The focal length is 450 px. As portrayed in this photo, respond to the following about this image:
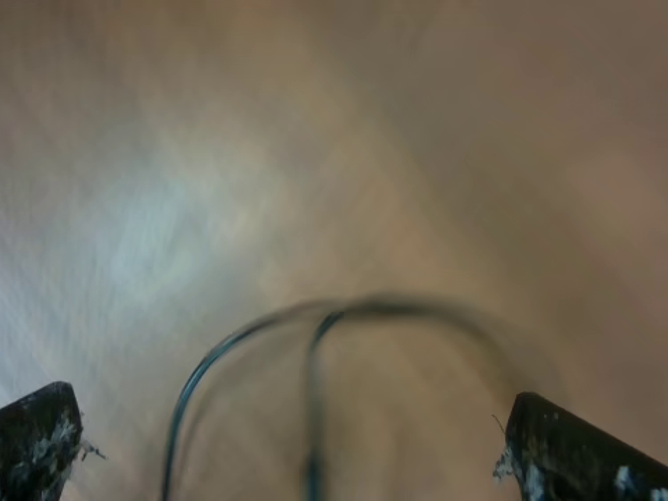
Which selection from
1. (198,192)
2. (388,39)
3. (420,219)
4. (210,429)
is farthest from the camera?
(388,39)

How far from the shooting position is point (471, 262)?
9.85 inches

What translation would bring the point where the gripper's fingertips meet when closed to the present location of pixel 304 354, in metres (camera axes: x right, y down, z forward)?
(-0.007, 0.015, 0.120)

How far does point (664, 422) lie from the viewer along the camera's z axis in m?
0.260

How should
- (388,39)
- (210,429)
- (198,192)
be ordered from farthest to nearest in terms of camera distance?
(388,39)
(198,192)
(210,429)

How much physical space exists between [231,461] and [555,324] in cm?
18.4

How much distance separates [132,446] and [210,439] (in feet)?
0.108

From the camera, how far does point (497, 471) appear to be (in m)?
0.228

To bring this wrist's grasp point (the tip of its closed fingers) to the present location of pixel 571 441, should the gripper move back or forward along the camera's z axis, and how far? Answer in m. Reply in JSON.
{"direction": "back", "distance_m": 0.017}

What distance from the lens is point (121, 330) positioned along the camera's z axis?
19.6cm

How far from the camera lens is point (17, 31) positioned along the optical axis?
0.212m

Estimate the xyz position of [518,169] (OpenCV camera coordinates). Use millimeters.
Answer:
(108, -48, 273)

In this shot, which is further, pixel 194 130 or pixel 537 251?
pixel 537 251

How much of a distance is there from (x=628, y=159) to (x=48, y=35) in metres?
0.343

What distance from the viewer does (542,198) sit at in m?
0.273

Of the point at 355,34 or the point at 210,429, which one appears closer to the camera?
the point at 210,429

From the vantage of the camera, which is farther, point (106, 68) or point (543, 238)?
point (543, 238)

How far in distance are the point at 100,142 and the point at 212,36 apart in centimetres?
8.4

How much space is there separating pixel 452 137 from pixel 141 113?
171 millimetres

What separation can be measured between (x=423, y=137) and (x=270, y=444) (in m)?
0.181

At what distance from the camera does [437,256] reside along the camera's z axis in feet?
0.805

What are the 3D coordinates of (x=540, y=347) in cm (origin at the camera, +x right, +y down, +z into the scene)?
(11.0, 5.2, 25.0)

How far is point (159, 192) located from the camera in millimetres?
214

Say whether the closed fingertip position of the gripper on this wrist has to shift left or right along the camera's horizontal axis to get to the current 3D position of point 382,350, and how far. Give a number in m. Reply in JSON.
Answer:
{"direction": "right", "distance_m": 0.031}

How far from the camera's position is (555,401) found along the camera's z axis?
0.245 m

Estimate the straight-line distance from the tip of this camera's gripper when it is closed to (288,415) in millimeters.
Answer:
121

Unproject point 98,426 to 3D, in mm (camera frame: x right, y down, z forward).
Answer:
(-101, 75, 185)
